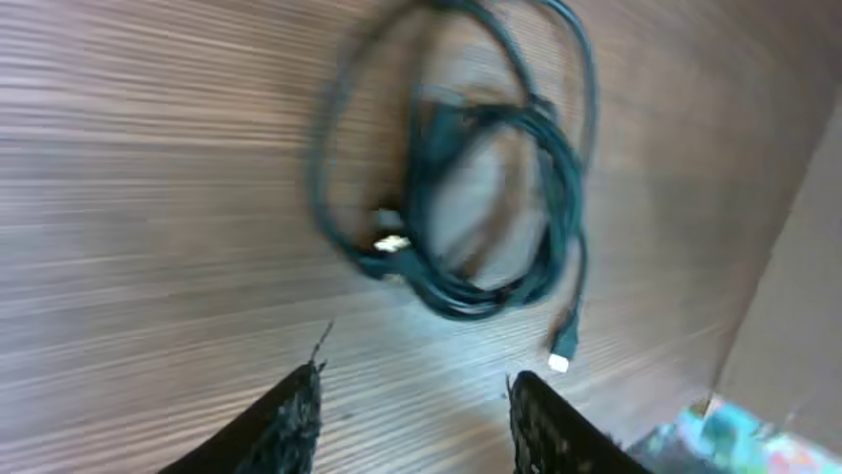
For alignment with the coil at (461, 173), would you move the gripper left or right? Right.
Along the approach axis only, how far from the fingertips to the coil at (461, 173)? Roughly 17.5 cm.
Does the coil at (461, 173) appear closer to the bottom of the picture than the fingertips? No.
